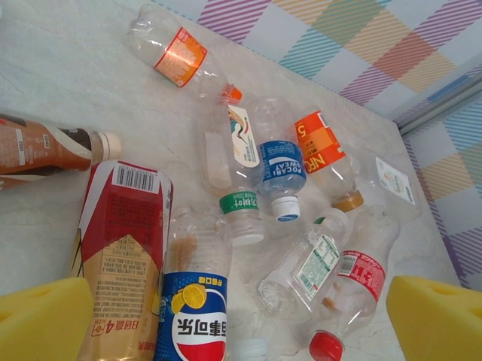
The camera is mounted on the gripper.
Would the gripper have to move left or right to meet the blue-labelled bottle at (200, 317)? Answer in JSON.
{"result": "left"}
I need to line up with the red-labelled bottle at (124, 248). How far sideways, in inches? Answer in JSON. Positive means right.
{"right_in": -3.0}
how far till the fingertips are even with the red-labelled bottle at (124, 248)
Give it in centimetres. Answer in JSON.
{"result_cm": 9.0}
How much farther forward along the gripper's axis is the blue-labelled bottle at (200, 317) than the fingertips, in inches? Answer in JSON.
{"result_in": 3.1}
